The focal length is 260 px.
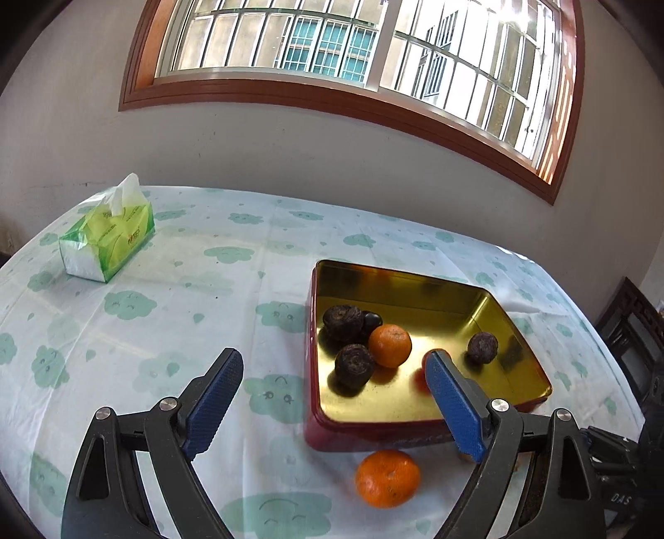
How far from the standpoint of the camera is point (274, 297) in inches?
10.83

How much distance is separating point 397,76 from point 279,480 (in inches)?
39.89

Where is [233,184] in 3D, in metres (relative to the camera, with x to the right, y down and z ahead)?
(-0.276, -0.266, 0.628)

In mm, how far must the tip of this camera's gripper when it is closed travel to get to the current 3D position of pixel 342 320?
100

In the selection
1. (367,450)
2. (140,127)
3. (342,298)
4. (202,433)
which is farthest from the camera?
(140,127)

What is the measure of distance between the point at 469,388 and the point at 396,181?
0.667 metres

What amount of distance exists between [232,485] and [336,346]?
0.156 meters

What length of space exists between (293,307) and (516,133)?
1.149 meters

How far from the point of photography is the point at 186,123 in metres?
0.514

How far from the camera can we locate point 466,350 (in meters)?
0.270

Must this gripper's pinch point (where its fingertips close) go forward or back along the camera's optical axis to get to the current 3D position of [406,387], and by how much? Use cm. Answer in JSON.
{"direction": "forward", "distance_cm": 8.2}

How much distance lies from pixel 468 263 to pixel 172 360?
540mm

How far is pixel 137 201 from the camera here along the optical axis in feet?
0.851

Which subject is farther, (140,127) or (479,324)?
(140,127)

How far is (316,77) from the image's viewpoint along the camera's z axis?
1.857 feet

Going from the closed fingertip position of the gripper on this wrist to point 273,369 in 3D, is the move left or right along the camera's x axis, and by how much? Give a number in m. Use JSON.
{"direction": "left", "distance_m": 0.050}

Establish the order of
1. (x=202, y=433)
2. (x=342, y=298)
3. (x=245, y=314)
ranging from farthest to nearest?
1. (x=342, y=298)
2. (x=245, y=314)
3. (x=202, y=433)

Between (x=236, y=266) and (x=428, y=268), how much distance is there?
312 mm

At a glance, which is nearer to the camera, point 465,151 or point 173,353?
point 173,353

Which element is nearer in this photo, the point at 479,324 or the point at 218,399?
the point at 218,399

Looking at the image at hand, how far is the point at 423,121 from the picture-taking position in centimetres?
55.2

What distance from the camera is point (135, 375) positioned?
0.151 meters

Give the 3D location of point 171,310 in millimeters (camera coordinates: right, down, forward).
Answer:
(-163, 30, 219)

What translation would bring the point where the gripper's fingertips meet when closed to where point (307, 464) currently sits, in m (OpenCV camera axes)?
(-0.017, 0.090, 0.009)

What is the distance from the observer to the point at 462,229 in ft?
2.438

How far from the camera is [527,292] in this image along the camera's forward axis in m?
0.464

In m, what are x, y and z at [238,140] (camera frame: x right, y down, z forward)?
(-0.249, -0.369, 0.565)
